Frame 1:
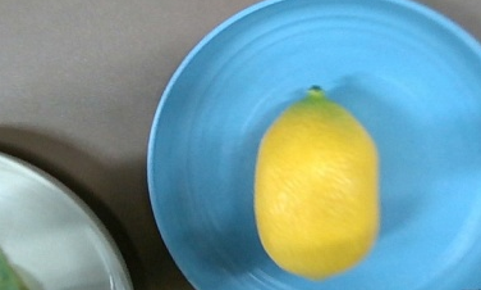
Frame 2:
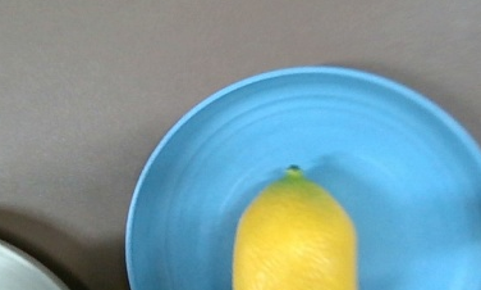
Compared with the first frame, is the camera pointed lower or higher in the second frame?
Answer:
higher
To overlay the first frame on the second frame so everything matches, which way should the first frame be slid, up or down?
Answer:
down
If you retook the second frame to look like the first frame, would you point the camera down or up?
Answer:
down
